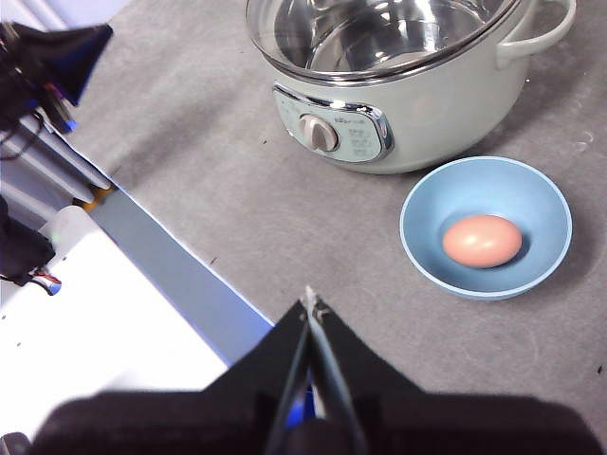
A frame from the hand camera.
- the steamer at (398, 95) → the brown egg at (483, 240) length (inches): 5
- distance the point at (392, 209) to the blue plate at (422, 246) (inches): 3
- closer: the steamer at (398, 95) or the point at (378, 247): steamer at (398, 95)
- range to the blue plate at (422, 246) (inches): 14
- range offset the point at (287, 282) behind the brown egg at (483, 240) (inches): 3
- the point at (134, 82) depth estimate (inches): 26
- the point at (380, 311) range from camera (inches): 15
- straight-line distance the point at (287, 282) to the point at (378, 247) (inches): 4
